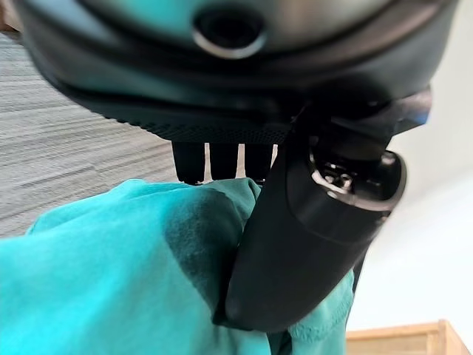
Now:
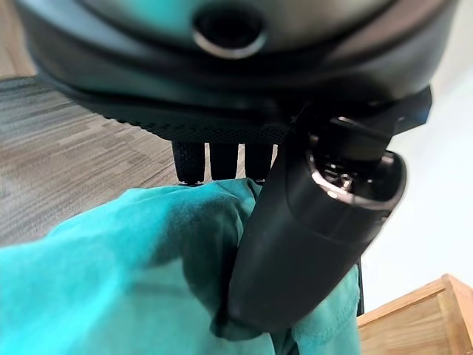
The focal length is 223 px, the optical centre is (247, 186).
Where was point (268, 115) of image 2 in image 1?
on the gripper
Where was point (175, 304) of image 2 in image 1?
moved
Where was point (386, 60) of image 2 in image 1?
on the gripper
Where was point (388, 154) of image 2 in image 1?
on the gripper
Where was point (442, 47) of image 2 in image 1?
on the gripper
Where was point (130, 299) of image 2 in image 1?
moved
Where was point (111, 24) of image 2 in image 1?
on the gripper
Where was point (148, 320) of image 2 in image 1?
moved
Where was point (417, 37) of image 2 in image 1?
on the gripper
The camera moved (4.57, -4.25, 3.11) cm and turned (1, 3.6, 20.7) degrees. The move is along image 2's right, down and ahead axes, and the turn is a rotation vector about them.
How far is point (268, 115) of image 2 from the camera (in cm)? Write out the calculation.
Same point in image 1: it moves with the camera, so can't triangulate
Estimated depth ≈ 6.3 cm
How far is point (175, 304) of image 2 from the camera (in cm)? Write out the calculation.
Same point in image 1: it moved, so can't triangulate
Estimated depth ≈ 7.6 cm
